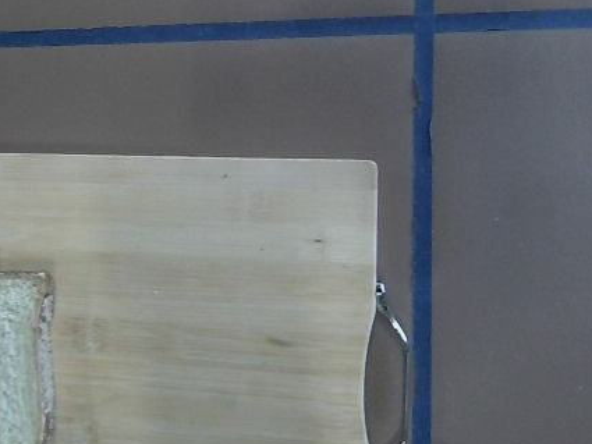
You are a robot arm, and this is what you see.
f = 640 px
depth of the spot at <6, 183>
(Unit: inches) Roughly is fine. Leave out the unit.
14
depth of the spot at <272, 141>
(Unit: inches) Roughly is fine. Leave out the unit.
14
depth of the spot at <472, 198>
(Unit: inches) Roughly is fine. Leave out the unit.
14
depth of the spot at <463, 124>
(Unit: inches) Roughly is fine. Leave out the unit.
14
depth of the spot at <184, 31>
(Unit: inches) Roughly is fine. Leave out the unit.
14
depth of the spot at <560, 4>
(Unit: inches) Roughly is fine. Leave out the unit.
13
